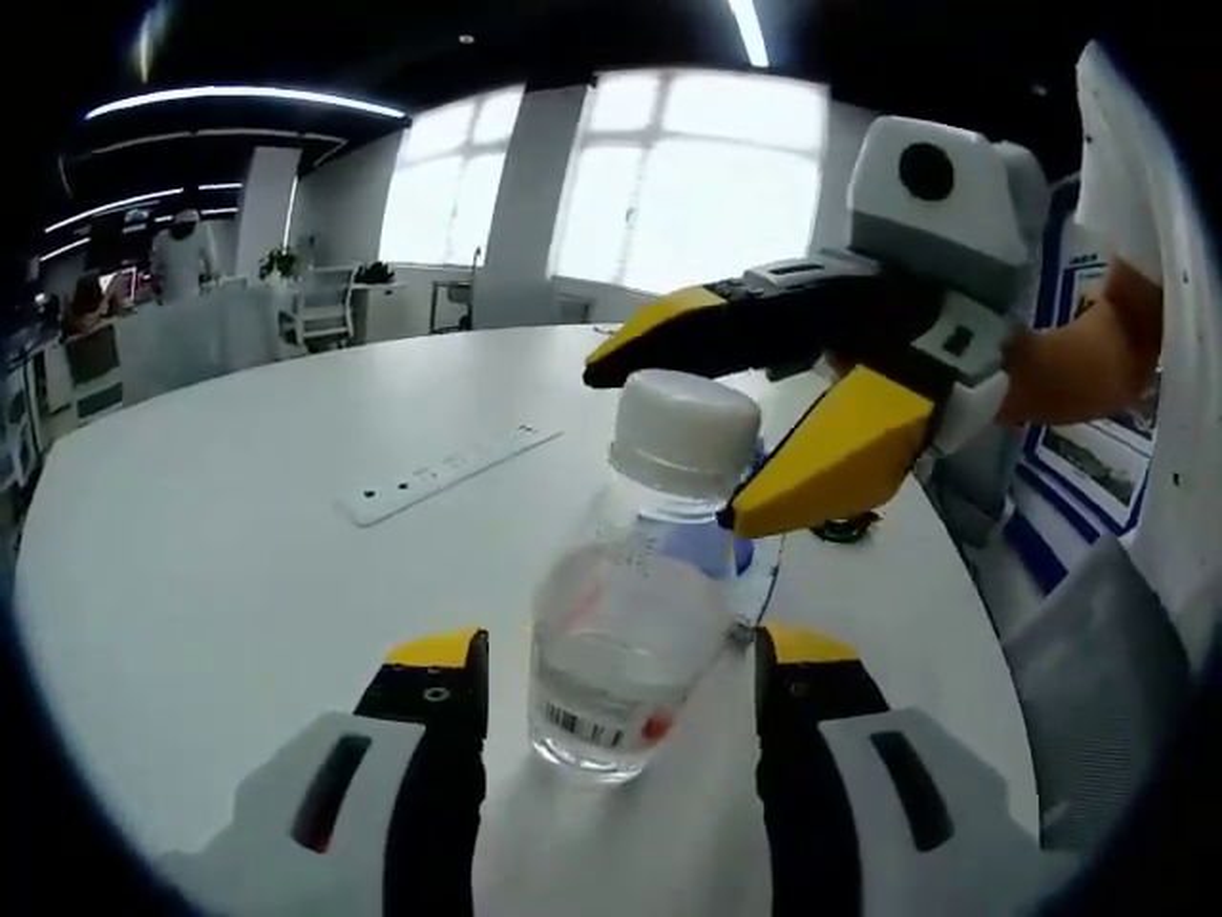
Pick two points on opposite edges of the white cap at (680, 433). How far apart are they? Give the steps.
True span ~ 2.9 cm
Edge pixels: (617, 418), (750, 451)
Apparent span = sqrt((750 - 617)**2 + (451 - 418)**2) = 137 px
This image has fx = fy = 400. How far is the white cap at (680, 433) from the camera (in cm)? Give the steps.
Depth = focal length * true span / apparent span = 400 * 2.9 / 137 = 8.5 cm
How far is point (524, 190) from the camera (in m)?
2.56
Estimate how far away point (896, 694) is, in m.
0.20
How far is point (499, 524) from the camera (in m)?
0.31
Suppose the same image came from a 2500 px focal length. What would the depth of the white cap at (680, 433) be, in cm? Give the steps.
Depth = focal length * true span / apparent span = 2500 * 2.9 / 137 = 52.9 cm
